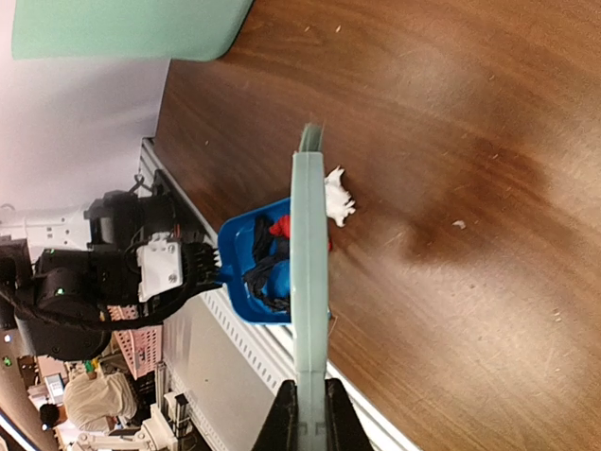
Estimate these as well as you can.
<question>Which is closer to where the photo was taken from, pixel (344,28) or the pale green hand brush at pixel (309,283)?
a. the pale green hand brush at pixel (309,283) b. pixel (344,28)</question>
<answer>a</answer>
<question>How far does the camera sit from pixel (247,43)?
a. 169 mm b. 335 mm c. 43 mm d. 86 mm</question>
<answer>b</answer>
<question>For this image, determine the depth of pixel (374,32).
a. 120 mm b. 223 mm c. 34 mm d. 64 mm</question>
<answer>b</answer>
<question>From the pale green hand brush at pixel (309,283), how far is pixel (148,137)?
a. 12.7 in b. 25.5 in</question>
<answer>b</answer>
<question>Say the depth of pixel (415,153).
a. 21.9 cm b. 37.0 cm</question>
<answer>a</answer>
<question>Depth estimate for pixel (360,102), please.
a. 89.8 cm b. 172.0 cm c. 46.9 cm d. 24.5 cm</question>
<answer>d</answer>
